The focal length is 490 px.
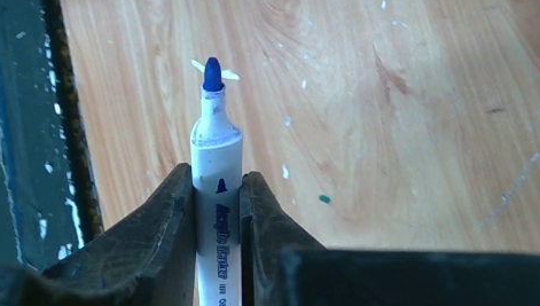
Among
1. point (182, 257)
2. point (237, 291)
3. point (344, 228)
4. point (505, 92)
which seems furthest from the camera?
point (344, 228)

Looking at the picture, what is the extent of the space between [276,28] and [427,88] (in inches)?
3.30

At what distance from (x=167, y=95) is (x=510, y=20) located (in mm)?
185

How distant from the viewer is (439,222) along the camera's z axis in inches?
8.90

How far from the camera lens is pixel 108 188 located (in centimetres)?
31.7

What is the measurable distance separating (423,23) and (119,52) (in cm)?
18.8

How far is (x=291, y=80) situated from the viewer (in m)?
0.256

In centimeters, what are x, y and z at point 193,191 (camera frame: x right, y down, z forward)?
(-2.0, 1.0, 12.4)

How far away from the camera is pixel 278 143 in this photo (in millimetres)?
261

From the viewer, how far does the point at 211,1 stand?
27.8cm

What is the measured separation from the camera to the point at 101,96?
1.045ft

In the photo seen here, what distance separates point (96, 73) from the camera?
0.320 m

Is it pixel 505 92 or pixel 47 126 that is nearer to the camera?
pixel 505 92

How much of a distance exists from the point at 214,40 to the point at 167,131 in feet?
0.203

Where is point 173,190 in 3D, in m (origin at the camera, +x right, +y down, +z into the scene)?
(-0.024, 0.009, 0.120)

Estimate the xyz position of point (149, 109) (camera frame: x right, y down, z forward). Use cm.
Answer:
(-7.5, -2.7, 30.1)

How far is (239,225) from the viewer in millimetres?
127

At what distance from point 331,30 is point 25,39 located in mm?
242

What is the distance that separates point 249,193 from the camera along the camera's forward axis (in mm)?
120

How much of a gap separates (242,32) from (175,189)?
0.166 m

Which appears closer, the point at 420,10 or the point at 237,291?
the point at 237,291

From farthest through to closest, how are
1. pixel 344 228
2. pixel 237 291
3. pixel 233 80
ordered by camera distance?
pixel 233 80 → pixel 344 228 → pixel 237 291

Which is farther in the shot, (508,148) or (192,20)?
(192,20)
